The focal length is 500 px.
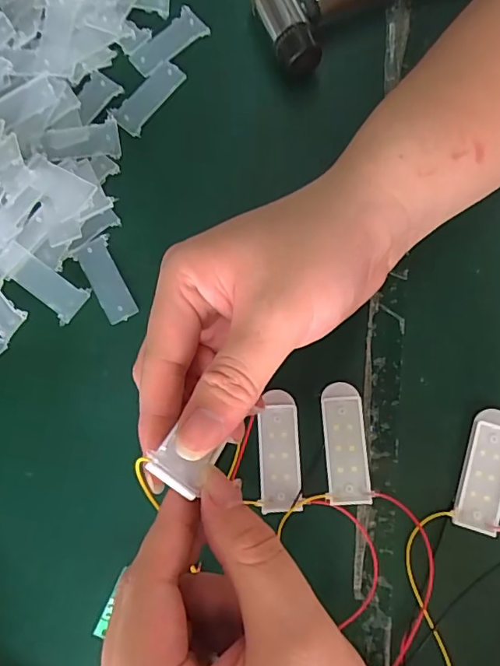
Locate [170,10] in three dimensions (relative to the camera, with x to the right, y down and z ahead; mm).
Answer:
(-47, -190, 295)

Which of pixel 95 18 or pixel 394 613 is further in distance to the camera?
pixel 95 18

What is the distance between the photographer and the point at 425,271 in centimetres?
26.8

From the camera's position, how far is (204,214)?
29.9 cm

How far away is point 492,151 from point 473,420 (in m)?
0.127

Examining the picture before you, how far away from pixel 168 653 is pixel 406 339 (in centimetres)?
18.0

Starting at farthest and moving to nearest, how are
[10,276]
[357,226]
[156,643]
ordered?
[10,276]
[357,226]
[156,643]

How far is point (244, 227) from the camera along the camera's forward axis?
19.6 cm

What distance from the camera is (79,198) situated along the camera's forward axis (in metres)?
0.253

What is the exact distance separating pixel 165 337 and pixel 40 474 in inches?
4.89

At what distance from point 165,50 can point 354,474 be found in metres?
0.259

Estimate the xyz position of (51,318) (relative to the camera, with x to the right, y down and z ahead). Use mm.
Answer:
(-105, -8, 266)

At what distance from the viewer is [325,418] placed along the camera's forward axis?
0.251 metres

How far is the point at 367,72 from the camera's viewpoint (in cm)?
32.0

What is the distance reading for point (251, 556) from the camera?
0.513 ft

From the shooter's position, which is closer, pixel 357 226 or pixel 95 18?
pixel 357 226

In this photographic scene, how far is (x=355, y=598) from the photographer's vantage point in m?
0.238

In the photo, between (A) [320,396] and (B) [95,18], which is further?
(B) [95,18]

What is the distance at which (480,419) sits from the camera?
251mm

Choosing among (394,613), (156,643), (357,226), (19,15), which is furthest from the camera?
(19,15)

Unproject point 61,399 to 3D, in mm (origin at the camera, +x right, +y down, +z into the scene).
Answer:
(-100, 35, 264)

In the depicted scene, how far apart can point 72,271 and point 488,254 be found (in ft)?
0.736

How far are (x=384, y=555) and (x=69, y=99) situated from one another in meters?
0.294
